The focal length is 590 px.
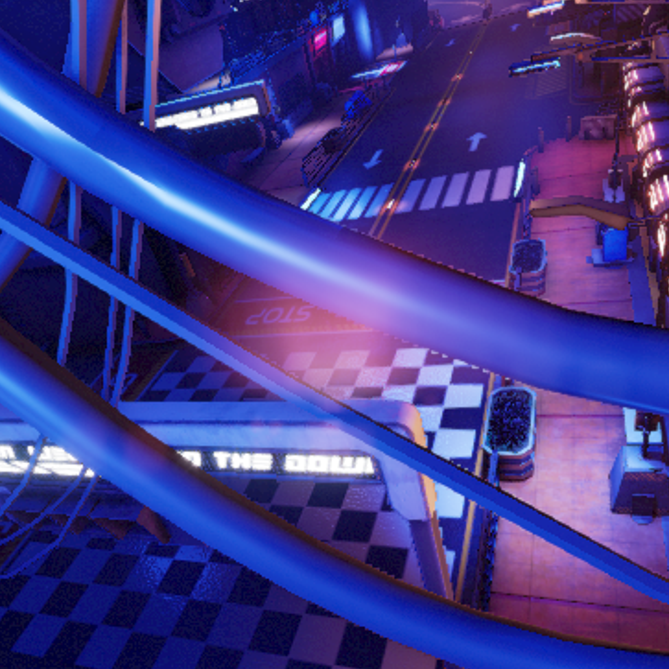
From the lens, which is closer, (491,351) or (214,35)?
(491,351)

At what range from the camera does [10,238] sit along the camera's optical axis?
2463 mm

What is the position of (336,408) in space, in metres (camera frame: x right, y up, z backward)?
(0.00, -0.16, -1.19)

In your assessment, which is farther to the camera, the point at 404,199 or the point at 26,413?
the point at 404,199

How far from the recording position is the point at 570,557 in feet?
34.7

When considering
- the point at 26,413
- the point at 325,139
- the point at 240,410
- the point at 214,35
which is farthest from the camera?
the point at 325,139

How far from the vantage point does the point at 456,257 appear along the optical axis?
2244cm

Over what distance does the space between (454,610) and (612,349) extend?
1.09 metres

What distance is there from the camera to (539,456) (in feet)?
42.4

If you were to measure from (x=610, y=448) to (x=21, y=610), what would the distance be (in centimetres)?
1385

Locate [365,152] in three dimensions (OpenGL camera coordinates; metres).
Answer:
(1.82, 10.35, -36.55)

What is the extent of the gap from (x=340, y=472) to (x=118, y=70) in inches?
124

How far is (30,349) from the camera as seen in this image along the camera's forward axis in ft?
5.77

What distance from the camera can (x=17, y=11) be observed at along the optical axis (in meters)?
17.3

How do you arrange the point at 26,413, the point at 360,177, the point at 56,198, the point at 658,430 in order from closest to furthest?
1. the point at 26,413
2. the point at 56,198
3. the point at 658,430
4. the point at 360,177

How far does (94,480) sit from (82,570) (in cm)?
1228

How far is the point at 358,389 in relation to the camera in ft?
55.7

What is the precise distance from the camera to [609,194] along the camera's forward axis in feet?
70.4

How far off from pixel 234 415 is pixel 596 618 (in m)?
8.37

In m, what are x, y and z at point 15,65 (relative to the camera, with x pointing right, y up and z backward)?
(-0.71, 0.58, -1.41)

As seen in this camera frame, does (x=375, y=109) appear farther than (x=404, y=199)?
Yes

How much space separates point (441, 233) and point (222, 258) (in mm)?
23753

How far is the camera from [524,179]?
86.9 ft
